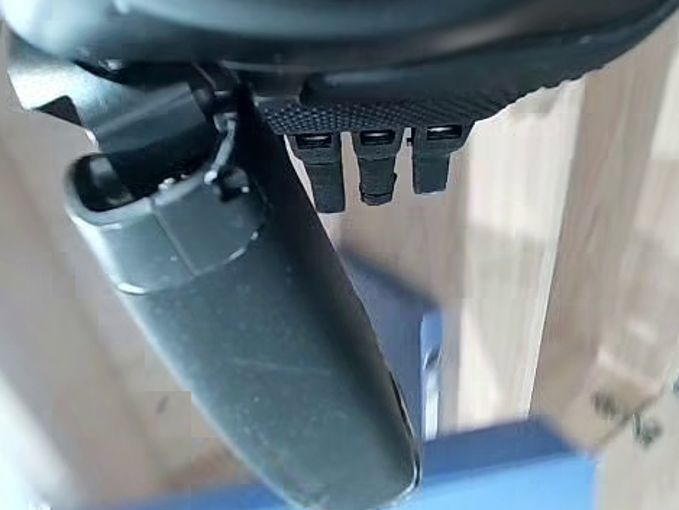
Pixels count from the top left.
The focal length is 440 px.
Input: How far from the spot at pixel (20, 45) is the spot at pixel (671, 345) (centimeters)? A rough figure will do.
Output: About 87 centimeters apart.
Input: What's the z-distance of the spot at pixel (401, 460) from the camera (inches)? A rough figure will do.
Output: That's 3 inches.
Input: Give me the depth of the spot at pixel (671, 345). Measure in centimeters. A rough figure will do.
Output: About 71 centimeters from the camera.
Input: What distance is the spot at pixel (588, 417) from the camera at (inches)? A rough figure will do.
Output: Looks like 27 inches.
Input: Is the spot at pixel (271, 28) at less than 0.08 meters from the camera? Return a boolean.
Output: True
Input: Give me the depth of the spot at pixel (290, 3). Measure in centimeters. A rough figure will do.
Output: About 4 centimeters from the camera.
